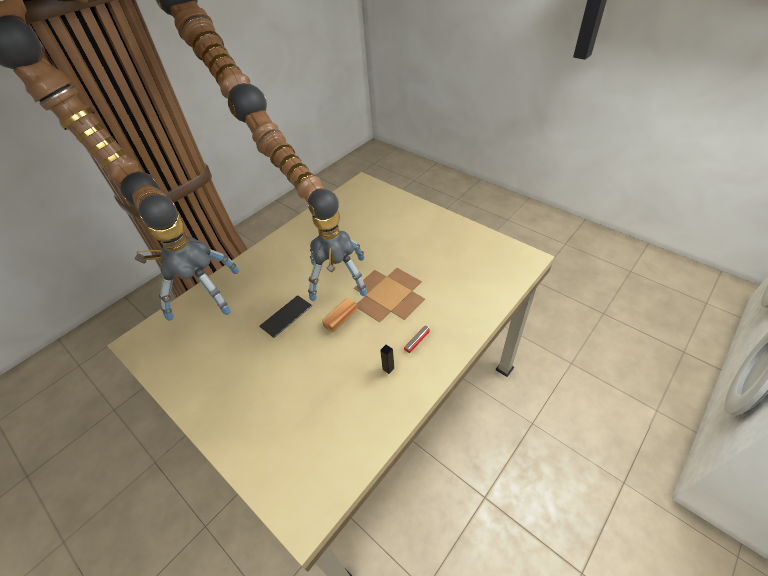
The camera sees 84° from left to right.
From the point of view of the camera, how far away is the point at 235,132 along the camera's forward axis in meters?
2.798

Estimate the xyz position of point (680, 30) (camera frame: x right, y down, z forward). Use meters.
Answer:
(1.416, -1.229, 2.026)

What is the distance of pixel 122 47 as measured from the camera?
136.6 centimetres

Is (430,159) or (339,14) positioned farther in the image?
(430,159)

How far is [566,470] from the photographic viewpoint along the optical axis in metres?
1.853

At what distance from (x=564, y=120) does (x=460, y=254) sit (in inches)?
62.32

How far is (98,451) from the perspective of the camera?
6.691ft

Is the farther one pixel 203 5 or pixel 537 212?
pixel 537 212

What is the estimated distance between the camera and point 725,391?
1873 mm

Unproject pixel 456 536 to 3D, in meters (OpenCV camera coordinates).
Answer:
(0.292, 1.001, 1.710)

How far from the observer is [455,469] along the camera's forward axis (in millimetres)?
1884

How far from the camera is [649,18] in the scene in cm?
207.5

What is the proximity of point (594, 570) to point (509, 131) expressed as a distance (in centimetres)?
253.4

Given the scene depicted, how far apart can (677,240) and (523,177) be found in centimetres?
105.6

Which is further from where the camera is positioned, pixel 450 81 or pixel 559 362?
pixel 450 81

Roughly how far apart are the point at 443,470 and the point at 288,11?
2.830 meters

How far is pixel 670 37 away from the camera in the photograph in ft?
6.779

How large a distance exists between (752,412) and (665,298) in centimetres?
111.3

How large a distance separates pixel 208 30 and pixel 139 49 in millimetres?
321

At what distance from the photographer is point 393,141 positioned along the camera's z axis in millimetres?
3742

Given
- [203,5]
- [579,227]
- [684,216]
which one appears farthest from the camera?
[579,227]

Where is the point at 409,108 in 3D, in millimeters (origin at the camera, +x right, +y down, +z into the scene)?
(204, -1438, 3400)

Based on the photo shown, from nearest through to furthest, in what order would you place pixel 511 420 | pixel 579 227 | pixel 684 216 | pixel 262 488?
pixel 262 488 → pixel 511 420 → pixel 684 216 → pixel 579 227
